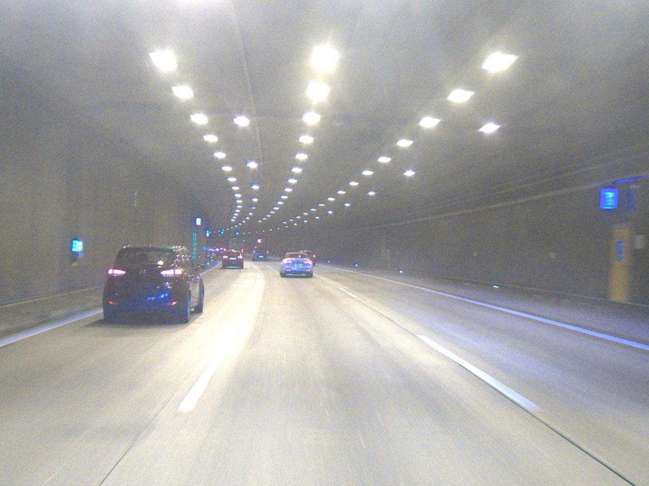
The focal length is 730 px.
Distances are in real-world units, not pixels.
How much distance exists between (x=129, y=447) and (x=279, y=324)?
9520mm

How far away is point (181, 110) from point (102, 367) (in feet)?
38.7

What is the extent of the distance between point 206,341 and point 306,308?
7.36 m

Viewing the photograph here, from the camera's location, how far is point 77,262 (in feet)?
71.7

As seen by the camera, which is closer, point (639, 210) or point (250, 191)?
point (639, 210)

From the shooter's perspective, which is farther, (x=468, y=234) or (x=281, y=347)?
(x=468, y=234)

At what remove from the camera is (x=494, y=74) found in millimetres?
14971

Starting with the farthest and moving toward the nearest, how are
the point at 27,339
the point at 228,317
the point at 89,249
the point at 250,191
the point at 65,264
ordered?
the point at 250,191 → the point at 89,249 → the point at 65,264 → the point at 228,317 → the point at 27,339

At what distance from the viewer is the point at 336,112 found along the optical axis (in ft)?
64.7

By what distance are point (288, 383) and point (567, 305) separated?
15.0 meters

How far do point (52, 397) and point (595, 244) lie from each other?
1988 cm

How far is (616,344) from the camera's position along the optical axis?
12467 mm

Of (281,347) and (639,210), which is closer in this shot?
(281,347)

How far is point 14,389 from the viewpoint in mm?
7884

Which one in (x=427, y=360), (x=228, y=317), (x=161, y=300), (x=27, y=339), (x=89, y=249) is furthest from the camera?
(x=89, y=249)

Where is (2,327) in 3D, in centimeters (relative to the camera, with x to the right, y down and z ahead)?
(-590, 148, 1332)

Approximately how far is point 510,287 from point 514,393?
72.3ft

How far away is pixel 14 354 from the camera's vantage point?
10785 millimetres

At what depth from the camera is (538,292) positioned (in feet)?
85.7

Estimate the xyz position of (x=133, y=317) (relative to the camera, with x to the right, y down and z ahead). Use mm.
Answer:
(-3512, 1307, 13470)

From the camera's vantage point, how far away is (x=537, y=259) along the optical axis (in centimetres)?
2885

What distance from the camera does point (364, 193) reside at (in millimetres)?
45933

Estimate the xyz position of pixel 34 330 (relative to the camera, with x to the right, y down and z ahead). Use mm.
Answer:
(-5482, 1581, 13789)
